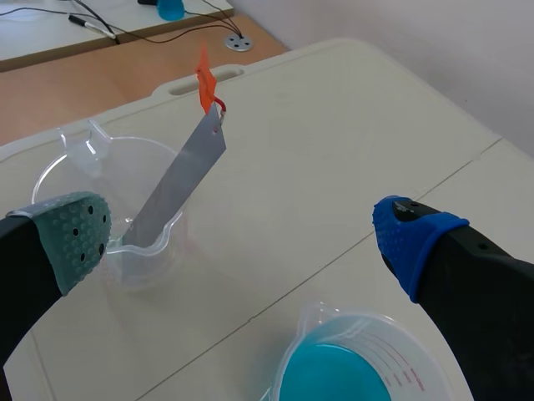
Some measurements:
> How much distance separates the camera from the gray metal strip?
7.3 inches
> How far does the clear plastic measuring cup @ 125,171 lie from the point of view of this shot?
9.5 inches
